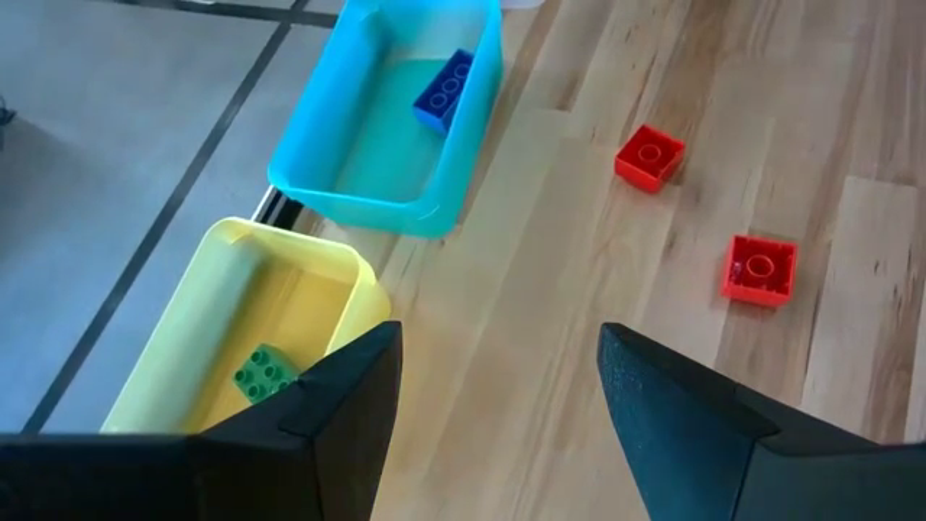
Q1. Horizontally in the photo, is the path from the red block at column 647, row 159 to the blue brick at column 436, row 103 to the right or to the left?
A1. left

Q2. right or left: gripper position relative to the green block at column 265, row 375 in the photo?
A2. right

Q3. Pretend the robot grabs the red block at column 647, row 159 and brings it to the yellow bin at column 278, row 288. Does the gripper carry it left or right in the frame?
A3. left

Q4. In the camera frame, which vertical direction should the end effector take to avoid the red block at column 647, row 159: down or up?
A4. down

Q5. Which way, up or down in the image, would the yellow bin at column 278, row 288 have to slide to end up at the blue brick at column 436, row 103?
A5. up

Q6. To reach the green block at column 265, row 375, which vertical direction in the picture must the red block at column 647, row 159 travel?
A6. down

